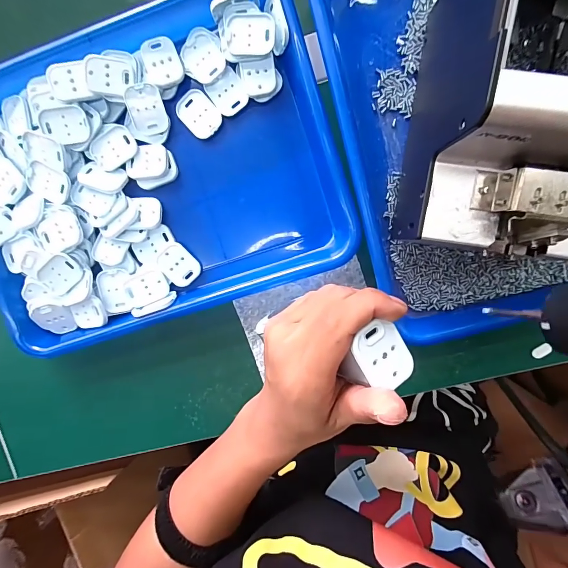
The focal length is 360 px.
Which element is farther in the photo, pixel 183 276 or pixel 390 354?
pixel 183 276

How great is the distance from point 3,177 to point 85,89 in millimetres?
111

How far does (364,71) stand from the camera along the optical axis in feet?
1.00

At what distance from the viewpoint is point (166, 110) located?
1.043 ft

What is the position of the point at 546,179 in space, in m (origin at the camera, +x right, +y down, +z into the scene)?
(0.153, -0.061, 0.209)

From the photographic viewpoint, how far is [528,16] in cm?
24.2

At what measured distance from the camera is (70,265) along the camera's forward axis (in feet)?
1.05

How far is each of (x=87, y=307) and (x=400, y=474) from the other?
1.074 ft

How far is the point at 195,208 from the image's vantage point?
33.2cm

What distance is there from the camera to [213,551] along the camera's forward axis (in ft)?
0.94

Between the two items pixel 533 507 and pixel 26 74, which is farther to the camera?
pixel 26 74

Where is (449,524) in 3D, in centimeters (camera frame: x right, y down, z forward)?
(14.8, 21.6, 32.2)

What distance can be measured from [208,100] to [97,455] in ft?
1.24

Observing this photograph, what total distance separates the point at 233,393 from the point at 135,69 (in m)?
0.30

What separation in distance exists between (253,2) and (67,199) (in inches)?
9.01

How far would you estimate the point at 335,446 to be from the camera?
0.34 m

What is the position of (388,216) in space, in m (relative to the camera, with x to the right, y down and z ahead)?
(0.093, -0.060, 0.320)

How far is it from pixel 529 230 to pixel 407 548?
22.9 centimetres

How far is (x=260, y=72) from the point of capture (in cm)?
30.4

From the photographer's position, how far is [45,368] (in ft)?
1.28

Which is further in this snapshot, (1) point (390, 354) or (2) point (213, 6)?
(2) point (213, 6)
